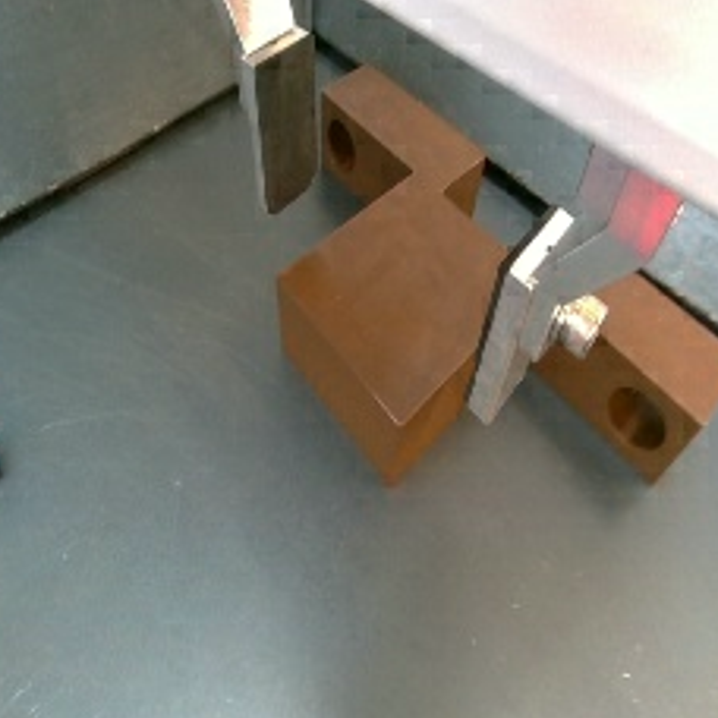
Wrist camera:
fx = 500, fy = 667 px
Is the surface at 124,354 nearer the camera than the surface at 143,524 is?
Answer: no
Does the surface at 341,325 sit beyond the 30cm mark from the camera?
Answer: no
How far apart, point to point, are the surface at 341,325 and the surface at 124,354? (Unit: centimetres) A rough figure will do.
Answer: 9cm
